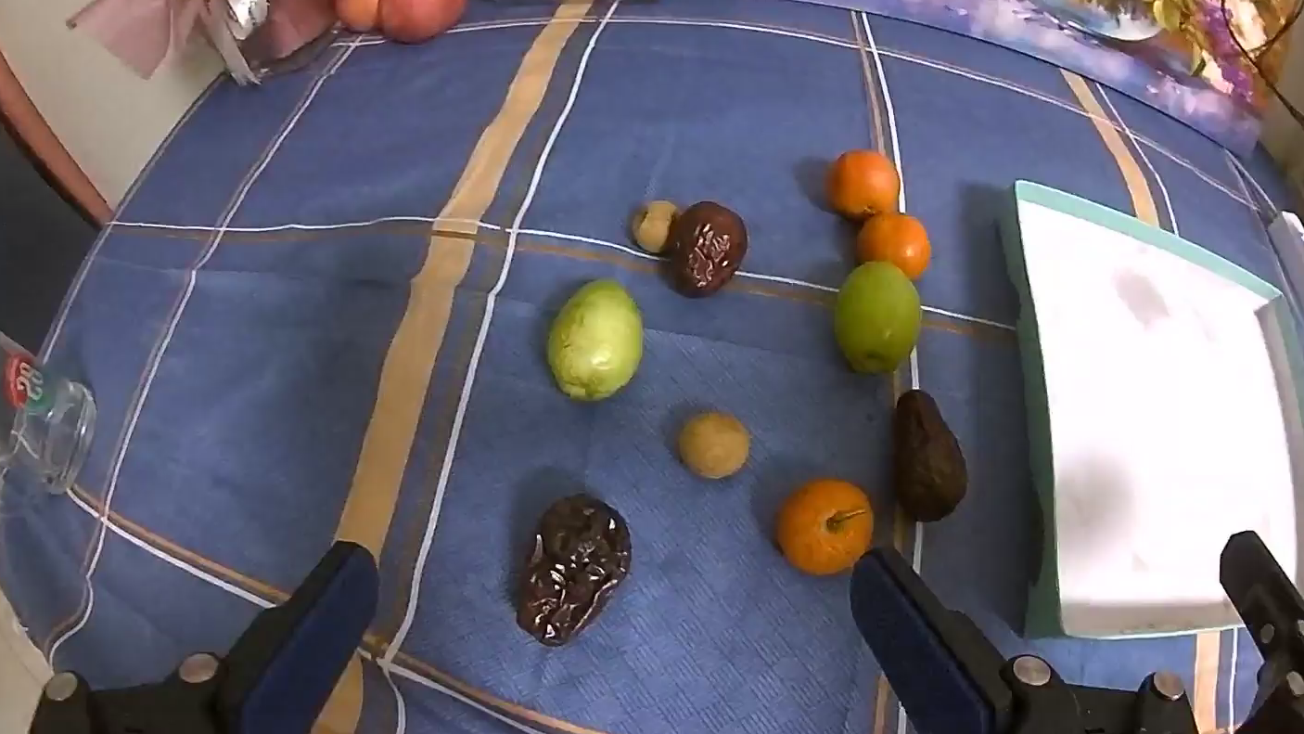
> Someone faces the lens and wants the pale green guava. Starting from the dark avocado, which way should they reach, their right or left?
(a) left
(b) right
(b) right
> Is pulling the dark avocado to the left in the photo a way to move it away from the pale green guava?
(a) yes
(b) no
(b) no
> If the picture were mirrored top-to-bottom, would the pale green guava then sit nearer the bottom edge than the dark avocado?
(a) yes
(b) no
(a) yes
> Would you need to subtract from the green round fruit located at <876, 315>'s x-coordinate to reach the centre's x?
(a) yes
(b) no
(a) yes
